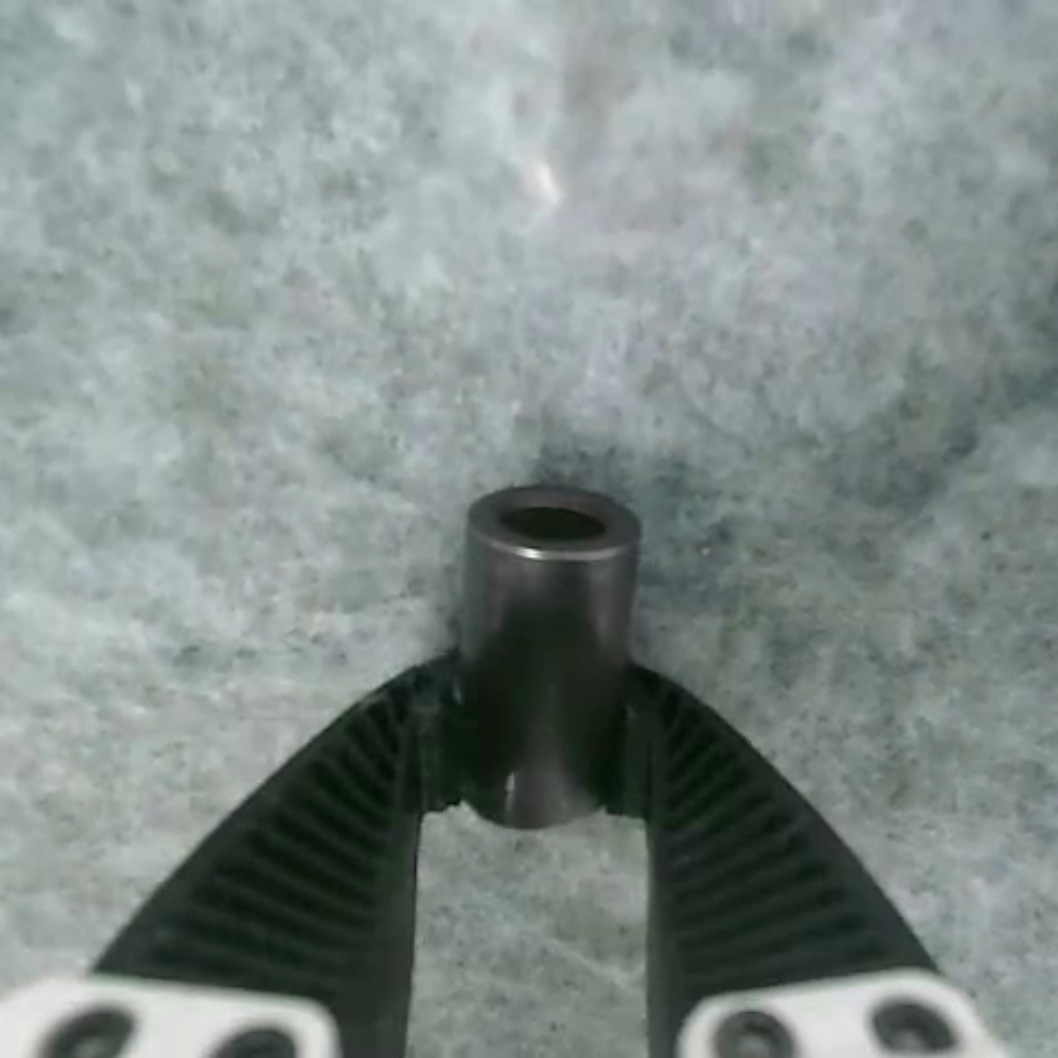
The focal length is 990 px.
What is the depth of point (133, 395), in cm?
11.2
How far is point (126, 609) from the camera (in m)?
0.119
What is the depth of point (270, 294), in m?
0.110
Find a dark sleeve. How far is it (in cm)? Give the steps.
Pixel: (552, 640)
Endpoints: (527, 828), (557, 486)
Size in pixels = √((557 − 527)² + (828 − 486)²) = 343 px
Real size ≈ 3.9 cm
Depth = focal length × real size / size in pixels = 990 × 3.9 / 343 = 11.3 cm
